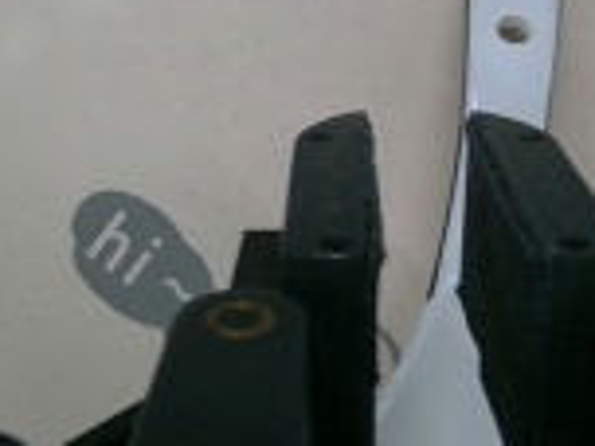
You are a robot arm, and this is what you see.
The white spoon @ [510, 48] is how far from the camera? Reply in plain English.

15.4 cm or so.

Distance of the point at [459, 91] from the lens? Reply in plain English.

Roughly 15.6 cm.

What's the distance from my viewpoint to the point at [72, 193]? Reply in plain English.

Looks like 16.1 cm.

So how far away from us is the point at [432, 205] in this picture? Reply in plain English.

The depth is 15.2 cm.

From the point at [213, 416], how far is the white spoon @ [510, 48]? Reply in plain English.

Somewhere around 11.4 cm.

